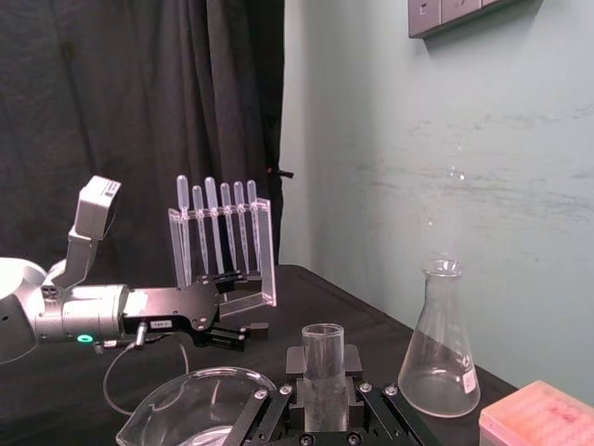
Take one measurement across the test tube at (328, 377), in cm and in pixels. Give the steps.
True size ≈ 1.7 cm
Edge pixels: (303, 378), (346, 377)
Apparent size = √((346 − 303)² + (378 − 377)²) = 43 px
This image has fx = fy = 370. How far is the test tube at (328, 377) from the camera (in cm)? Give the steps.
Distance = focal length × true size / apparent size = 370 × 1.7 / 43 = 14.6 cm
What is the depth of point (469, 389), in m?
0.357
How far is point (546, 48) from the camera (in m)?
0.554
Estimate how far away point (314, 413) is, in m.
0.143
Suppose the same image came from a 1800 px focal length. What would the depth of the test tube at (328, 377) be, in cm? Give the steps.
Distance = focal length × true size / apparent size = 1800 × 1.7 / 43 = 71.2 cm
